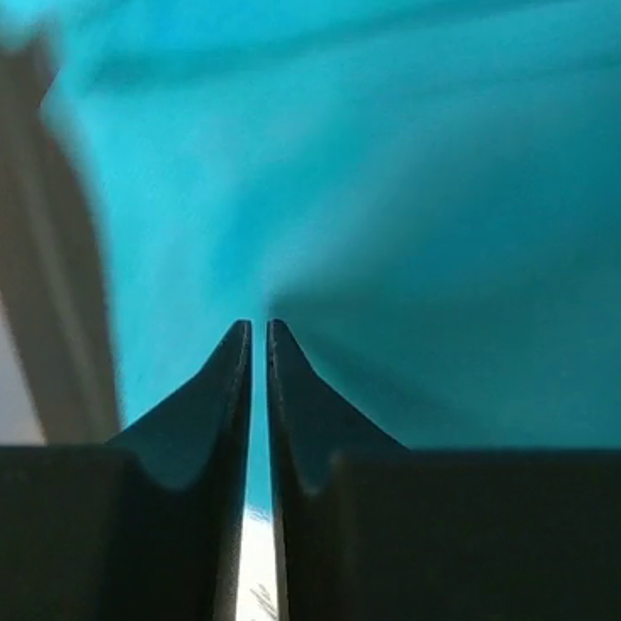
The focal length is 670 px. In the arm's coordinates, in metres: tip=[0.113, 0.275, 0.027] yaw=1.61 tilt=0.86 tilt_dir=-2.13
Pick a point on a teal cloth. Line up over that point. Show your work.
Teal cloth: pixel (449, 103)
Going straight down, the gripper lands at: (272, 327)
Offset right in the picture ≈ 0.037 m
Offset up in the picture ≈ 0.057 m
Picture right, in the arm's axes = (cos(yaw), sin(yaw)) = (cos(1.61), sin(1.61)) = (-0.039, 0.999)
Picture up, in the arm's axes = (-sin(yaw), cos(yaw)) = (-0.999, -0.039)
Move = offset right × picture right + offset up × picture up = 0.037 × (-0.039, 0.999) + 0.057 × (-0.999, -0.039) = (-0.058, 0.035) m
New position = tip + move = (0.113, 0.275) + (-0.058, 0.035) = (0.055, 0.310) m
Distance to move = √((-0.058)² + 0.035²) = 0.068 m
Already lined up (within 0.02 m)? 0.068 ≥ 0.02, so no
